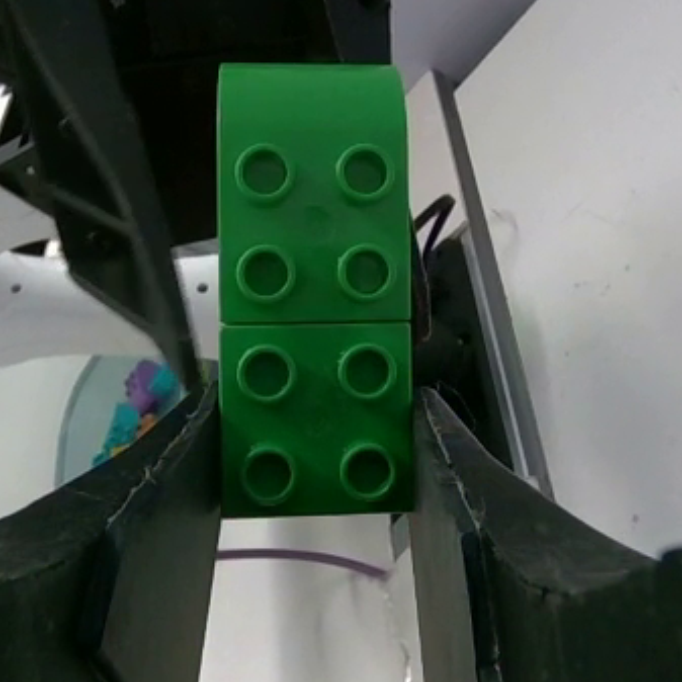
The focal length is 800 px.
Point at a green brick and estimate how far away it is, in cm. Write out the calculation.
Location: (316, 397)
Opposite edges: (314, 324), (319, 512)
Span in the image = sqrt((319 - 314)^2 + (512 - 324)^2) = 188 px
True span ≈ 3.2 cm
Depth = focal length * true span / span in the image = 800 * 3.2 / 188 = 13.6 cm
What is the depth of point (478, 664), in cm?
6.2
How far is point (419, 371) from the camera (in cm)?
50.5
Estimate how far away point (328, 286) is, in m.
0.132
